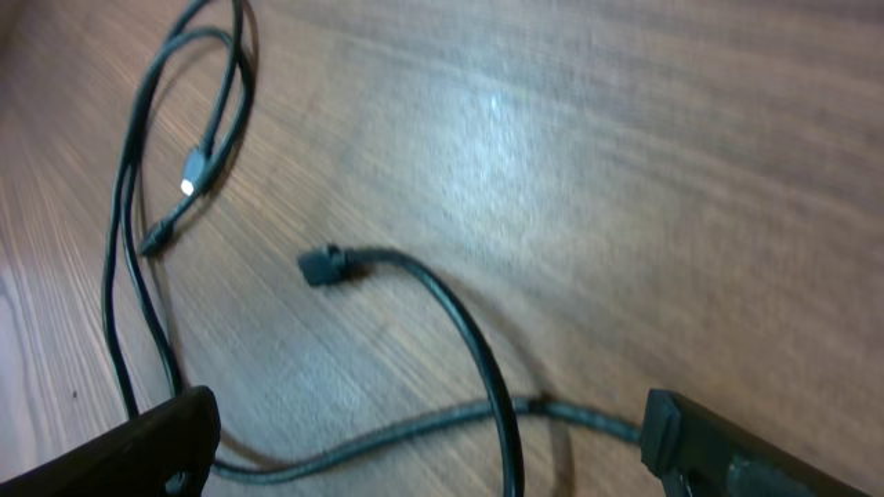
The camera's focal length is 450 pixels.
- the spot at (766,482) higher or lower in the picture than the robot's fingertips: lower
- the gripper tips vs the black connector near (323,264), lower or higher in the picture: lower
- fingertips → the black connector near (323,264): 98 millimetres
